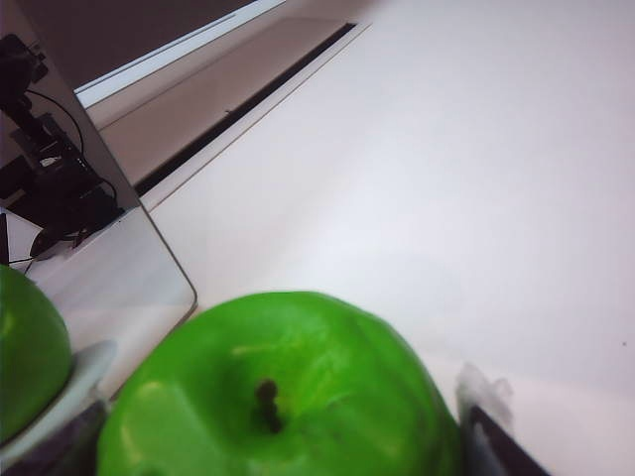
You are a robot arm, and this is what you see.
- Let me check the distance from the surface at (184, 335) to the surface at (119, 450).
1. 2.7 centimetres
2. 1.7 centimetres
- 1
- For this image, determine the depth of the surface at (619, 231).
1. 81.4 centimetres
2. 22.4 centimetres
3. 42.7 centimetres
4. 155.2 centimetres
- 2
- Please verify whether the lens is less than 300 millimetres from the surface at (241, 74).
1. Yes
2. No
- 2
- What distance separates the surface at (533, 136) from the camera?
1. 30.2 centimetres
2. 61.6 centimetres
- 1
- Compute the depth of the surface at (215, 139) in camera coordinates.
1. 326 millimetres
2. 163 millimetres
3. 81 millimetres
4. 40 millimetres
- 1
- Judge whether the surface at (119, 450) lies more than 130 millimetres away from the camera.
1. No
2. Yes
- 1
